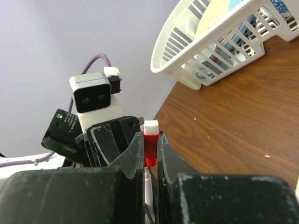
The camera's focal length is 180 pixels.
Which of point (x=118, y=209) or point (x=51, y=41) is the shorter distance from the camera?
=> Point (x=118, y=209).
What distance separates point (x=175, y=145) from the camera?
=> 0.555 m.
What depth does the camera see the red pen cap near (x=150, y=147) at?
=> 0.132 m.
How far back from the lens is point (x=85, y=94)?
=> 0.202 m.
Point (x=249, y=208) — depth?
=> 0.030 m.
The red pen cap near (x=150, y=147) is how far from point (x=51, y=41)?
=> 0.598 m.
Camera-to-point (x=76, y=160) range?
=> 0.282 m.
I'd like the distance from the camera to point (x=12, y=86).
=> 0.566 m.
